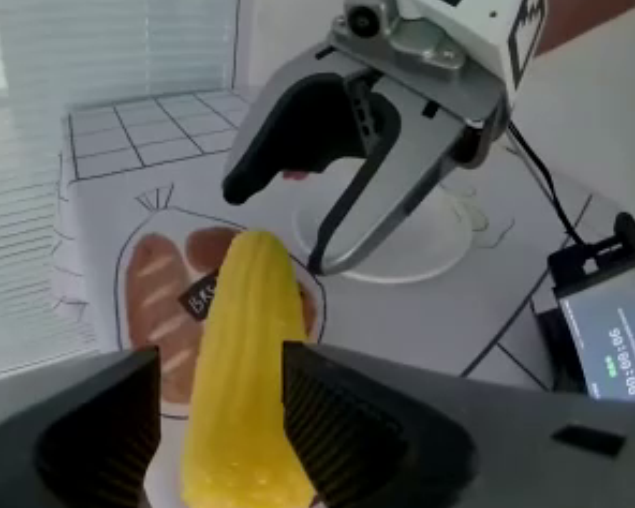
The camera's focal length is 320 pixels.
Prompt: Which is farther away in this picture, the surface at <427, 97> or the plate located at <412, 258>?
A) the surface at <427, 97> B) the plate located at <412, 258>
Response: B

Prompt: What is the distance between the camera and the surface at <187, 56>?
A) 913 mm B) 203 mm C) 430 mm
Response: C

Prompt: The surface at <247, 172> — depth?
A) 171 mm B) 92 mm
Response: A

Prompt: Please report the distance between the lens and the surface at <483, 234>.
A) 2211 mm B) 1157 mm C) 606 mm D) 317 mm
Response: D

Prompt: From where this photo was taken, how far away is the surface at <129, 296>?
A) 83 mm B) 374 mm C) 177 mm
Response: C

